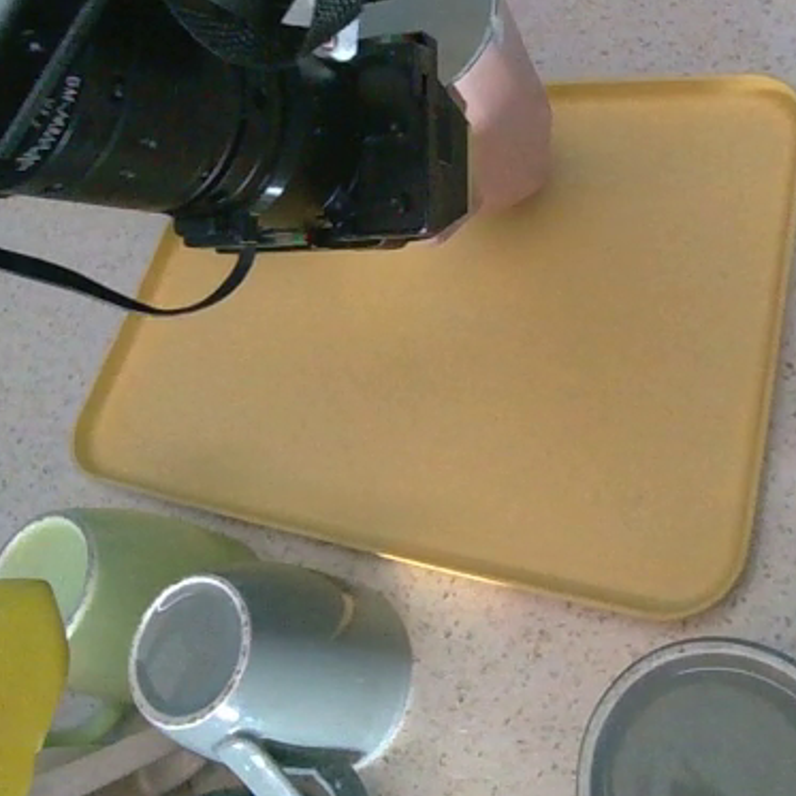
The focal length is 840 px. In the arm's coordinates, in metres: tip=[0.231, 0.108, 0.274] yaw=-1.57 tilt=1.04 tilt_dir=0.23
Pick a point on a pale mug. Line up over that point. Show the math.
Pale mug: pixel (485, 92)
Spot straight below the gripper: (690, 723)
Error right in the picture ~ -0.053 m
Error up in the picture ~ 0.248 m
Picture right, in the arm's axes = (cos(yaw), sin(yaw)) = (cos(-1.57), sin(-1.57)) = (0.001, -1.000)
Picture up, in the arm's axes = (-sin(yaw), cos(yaw)) = (1.000, 0.001)
Move = error right * picture right + error up * picture up = -0.053 * (0.001, -1.000) + 0.248 * (1.000, 0.001) = (0.248, 0.053) m
New position = tip + move = (0.231, 0.108) + (0.248, 0.053) = (0.479, 0.161) m
Distance to move = sqrt(0.248**2 + 0.053**2) = 0.254 m
Lined up already (within 0.02 m)? 0.254 >= 0.02, so no
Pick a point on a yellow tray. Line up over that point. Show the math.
Yellow tray: pixel (483, 387)
Spot straight below the gripper: (690, 723)
Error right in the picture ~ -0.094 m
Error up in the picture ~ 0.159 m
Picture right, in the arm's axes = (cos(yaw), sin(yaw)) = (cos(-1.57), sin(-1.57)) = (0.001, -1.000)
Picture up, in the arm's axes = (-sin(yaw), cos(yaw)) = (1.000, 0.001)
Move = error right * picture right + error up * picture up = -0.094 * (0.001, -1.000) + 0.159 * (1.000, 0.001) = (0.159, 0.094) m
New position = tip + move = (0.231, 0.108) + (0.159, 0.094) = (0.390, 0.202) m
Distance to move = sqrt(0.159**2 + 0.094**2) = 0.185 m
Lined up already (within 0.02 m)? 0.185 >= 0.02, so no
